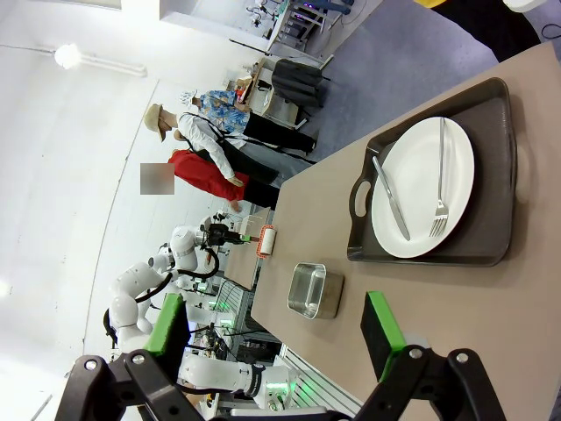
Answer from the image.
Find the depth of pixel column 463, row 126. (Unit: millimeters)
471 mm

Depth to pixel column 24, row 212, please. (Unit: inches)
133.3 in

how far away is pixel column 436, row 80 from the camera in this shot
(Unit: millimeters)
1837 mm

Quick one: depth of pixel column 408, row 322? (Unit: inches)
18.9 in

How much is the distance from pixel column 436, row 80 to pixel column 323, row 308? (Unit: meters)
1.869 m

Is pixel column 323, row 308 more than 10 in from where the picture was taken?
yes

